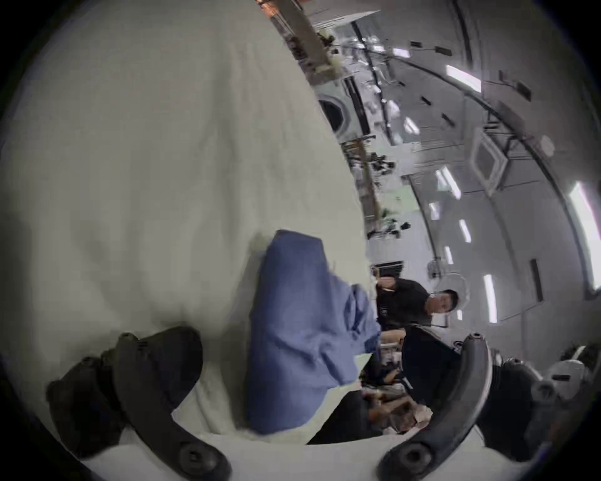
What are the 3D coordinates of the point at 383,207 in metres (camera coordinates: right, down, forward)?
(2.602, -1.057, 5.172)

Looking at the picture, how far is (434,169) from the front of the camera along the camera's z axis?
5595mm

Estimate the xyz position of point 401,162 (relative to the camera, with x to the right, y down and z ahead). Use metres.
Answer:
(3.933, -3.076, 5.866)

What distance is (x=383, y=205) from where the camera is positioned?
520.8 cm

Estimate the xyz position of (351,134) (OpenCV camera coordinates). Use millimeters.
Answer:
(445, -932, 1348)

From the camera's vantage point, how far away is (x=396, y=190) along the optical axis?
208.66 inches

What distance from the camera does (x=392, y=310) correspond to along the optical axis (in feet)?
4.110

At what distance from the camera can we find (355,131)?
4.316 feet

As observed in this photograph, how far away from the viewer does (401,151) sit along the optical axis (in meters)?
5.725

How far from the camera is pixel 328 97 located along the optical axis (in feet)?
3.486

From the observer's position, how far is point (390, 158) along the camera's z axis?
5970 mm

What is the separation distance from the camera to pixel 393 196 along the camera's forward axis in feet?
17.150
